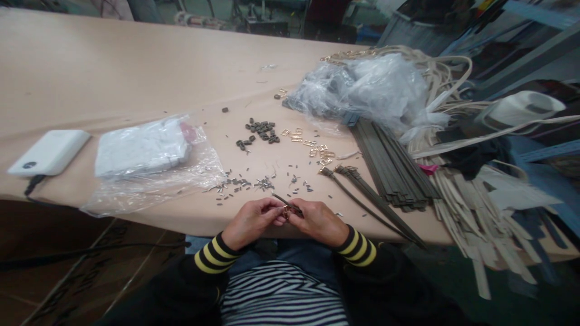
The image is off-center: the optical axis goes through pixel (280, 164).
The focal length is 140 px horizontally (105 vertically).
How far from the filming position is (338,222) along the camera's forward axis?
0.698 feet

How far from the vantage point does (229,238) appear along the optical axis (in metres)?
0.19

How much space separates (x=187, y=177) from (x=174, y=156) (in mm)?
65

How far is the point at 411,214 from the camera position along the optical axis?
30.2cm

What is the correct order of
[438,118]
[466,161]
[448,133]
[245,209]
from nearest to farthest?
[245,209] < [466,161] < [448,133] < [438,118]

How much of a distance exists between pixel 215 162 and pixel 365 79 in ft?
1.57

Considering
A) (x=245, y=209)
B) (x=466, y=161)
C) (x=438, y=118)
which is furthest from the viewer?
(x=438, y=118)

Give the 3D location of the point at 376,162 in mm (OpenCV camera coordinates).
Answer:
(235, -8, 352)

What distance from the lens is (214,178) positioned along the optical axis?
0.32 meters

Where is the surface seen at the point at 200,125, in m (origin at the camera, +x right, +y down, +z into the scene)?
(-0.229, -0.151, 0.406)

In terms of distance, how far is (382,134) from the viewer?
386mm

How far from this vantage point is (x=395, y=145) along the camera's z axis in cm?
36.6

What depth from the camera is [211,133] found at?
0.39 metres

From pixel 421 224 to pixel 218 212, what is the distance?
0.41m

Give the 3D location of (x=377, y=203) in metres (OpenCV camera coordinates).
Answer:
(0.207, 0.108, 0.309)

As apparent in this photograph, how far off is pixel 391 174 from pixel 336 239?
246mm

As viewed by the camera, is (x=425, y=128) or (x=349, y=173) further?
(x=425, y=128)

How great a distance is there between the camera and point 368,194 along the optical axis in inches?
12.50

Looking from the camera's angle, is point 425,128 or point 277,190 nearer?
point 277,190

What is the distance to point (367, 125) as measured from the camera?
41.4cm

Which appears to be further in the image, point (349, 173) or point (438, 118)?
point (438, 118)

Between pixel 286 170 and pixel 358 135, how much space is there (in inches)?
10.02

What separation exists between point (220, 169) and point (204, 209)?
4.48 inches
